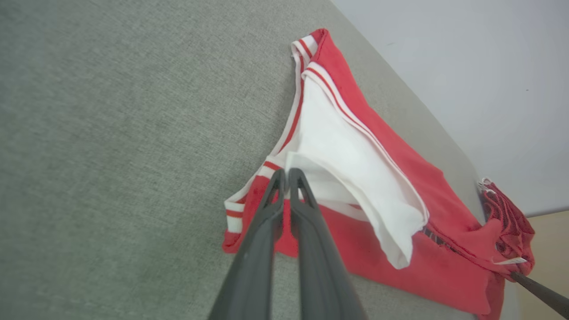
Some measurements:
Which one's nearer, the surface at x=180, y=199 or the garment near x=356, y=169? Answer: The surface at x=180, y=199, I think.
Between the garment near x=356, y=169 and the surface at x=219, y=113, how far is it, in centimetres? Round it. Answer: About 11 centimetres.
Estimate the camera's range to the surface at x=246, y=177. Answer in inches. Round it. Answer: 5 inches or so.
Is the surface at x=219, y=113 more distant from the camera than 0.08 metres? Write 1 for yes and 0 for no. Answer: 1
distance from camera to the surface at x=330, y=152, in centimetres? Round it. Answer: About 16 centimetres.
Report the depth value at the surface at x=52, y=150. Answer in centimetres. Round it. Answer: That's 9 centimetres.
